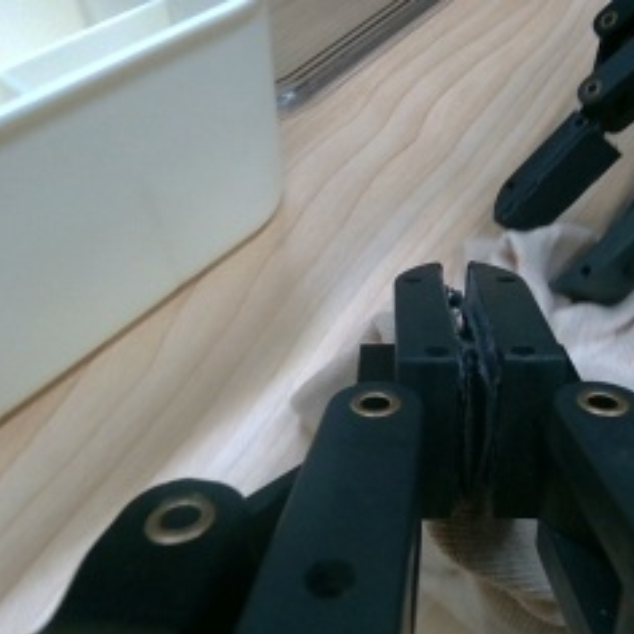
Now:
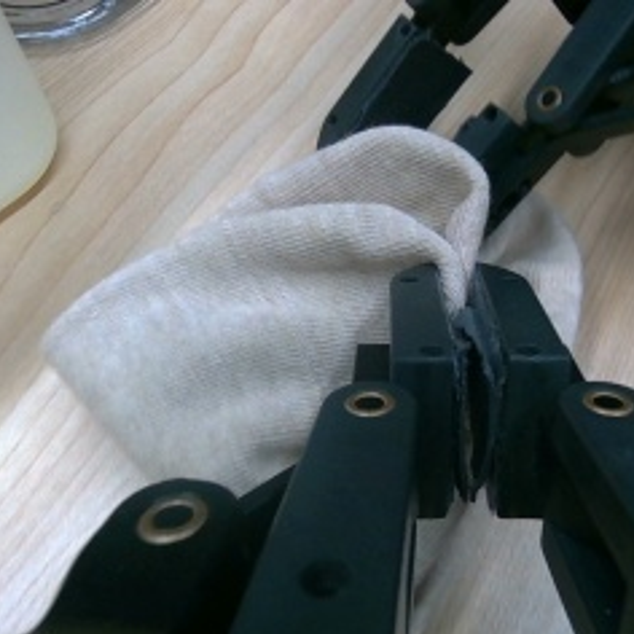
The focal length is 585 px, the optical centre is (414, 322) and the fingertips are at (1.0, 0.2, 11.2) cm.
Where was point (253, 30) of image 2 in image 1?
[423, 109]
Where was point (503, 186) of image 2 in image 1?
out of view
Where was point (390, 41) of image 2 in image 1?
[565, 130]
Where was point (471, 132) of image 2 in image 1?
out of view
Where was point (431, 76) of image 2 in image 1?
[592, 157]
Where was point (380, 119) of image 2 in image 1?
[551, 191]
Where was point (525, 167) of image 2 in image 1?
out of view
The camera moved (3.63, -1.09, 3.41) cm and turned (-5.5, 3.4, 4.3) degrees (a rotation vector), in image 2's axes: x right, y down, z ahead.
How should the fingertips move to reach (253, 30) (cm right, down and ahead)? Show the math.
Match in image 1: (423, 109)
Lens distortion: small
With the camera's turn undone = (423, 109) rotated by (5.5, -3.4, -4.3) degrees = (369, 44)
Parallax in x = 369 − 253 = 116 px
Pixels from centre = 369 − 414 = -45 px
Depth = (focal length × move right − pixels from centre × move ahead) / parallax = (585 × 3.63 − (-45) × 3.41) / 116 = (2123.55 − (-153.45)) / 116 = 2277 / 116 = 19.6 cm
Right of the camera = (x − centre x) × depth / focal length = (253 − 414) × 19.6 / 585 = -5.4 cm
Down from the camera = (y − centre y) × depth / focal length = (30 − 322) × 19.6 / 585 = -9.8 cm
From the fingertips = (right, down, depth) − fingertips = (-5.4, -9.8, 19.6) − (1.0, 0.2, 11.2) = (-6.4, -10.0, 8.4) cm
Is that point where the fingertips would close? no
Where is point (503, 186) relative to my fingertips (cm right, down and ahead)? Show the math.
Match in image 1: out of view, so can't triangulate
Depth ≈ 12.2 cm
Right of the camera = (x − centre x) × depth / focal length = (503 − 414) × 12.2 / 585 = 1.9 cm
Down from the camera = (y − centre y) × depth / focal length = (186 − 322) × 12.2 / 585 = -2.8 cm
From the fingertips = (right, down, depth) − fingertips = (1.9, -2.8, 12.2) − (1.0, 0.2, 11.2) = (0.9, -3.0, 1.0) cm
Is that point where the fingertips would close? no
